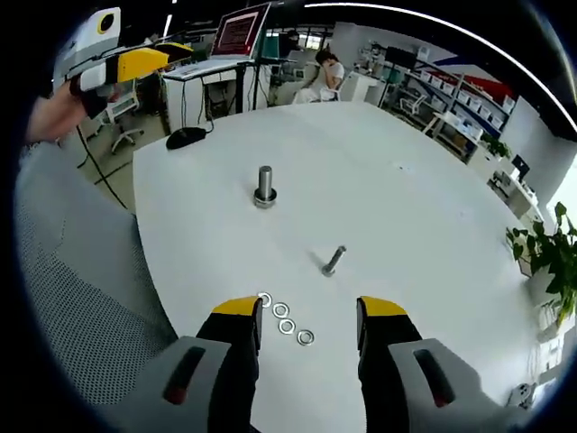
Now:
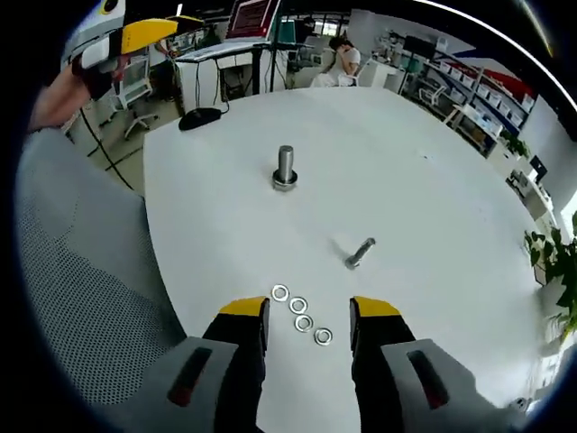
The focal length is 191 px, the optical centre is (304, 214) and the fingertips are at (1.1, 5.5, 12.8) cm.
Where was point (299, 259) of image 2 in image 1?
[280, 269]
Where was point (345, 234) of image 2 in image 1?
[322, 245]
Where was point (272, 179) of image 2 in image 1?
[253, 197]
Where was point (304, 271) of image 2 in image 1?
[284, 279]
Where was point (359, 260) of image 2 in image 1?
[334, 267]
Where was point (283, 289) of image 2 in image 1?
[266, 296]
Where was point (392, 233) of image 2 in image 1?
[367, 241]
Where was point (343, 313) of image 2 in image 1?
[323, 316]
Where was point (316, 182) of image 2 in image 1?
[296, 197]
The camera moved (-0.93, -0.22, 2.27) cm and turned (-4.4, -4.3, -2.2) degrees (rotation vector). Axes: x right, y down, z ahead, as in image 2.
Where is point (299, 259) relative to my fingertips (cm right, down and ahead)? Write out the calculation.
Match in image 1: (280, 269)
Lens distortion: small
Without the rotation = (280, 269) rotated by (4.4, 4.3, 2.2) degrees = (293, 252)
Shift in y = 252 - 259 = -7 px, too small to triangulate
Estimated depth: about 22.0 cm
Right of the camera = (x - centre x) * depth / focal length = (299 - 304) * 22.0 / 191 = -0.6 cm
Down from the camera = (y - centre y) * depth / focal length = (259 - 214) * 22.0 / 191 = 5.2 cm
Offset = (right, down, depth) - fingertips = (-0.6, 5.2, 22.0) - (1.1, 5.5, 12.8) = (-1.7, -0.3, 9.2) cm
If I closed now, would that point be between the fingertips? no
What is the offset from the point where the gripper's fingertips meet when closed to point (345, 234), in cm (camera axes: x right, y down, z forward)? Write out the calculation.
Match in image 1: (322, 245)
Lens distortion: small
Without the rotation = (322, 245) rotated by (4.4, 4.3, 2.2) degrees = (335, 231)
Shift in x = 335 - 345 = -10 px
Pixels from centre = 335 - 304 = 31 px
Depth = (focal length * move right - pixels from centre * move ahead) / shift = (191 * (-0.93) - 31 * 2.27) / (-10) = (-177.63 - 70.37) / (-10) = -248 / (-10) = 24.8 cm
Right of the camera: about 5.5 cm
Down from the camera: about 2.7 cm
Offset = (right, down, depth) - fingertips = (5.5, 2.7, 24.8) - (1.1, 5.5, 12.8) = (4.4, -2.8, 12.0) cm
If I closed now, would that point be between the fingertips? no
